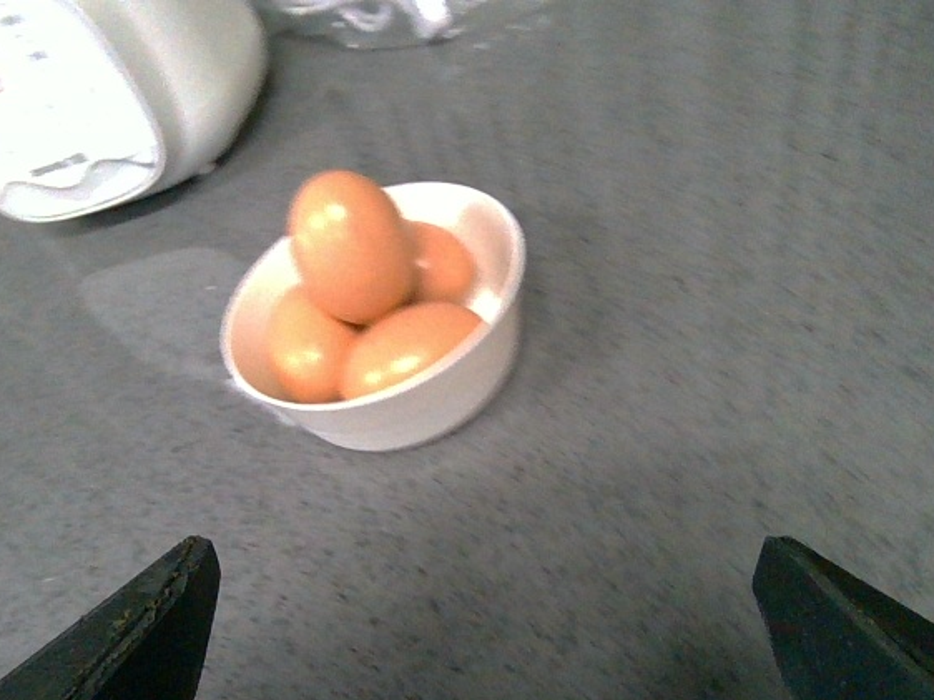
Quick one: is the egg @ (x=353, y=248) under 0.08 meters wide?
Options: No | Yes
Yes
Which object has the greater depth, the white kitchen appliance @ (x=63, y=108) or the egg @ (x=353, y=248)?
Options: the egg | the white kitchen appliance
the white kitchen appliance
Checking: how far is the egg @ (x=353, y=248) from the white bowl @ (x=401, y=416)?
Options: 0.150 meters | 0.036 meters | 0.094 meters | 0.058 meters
0.058 meters
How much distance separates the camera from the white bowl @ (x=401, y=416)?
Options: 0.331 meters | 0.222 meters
0.222 meters
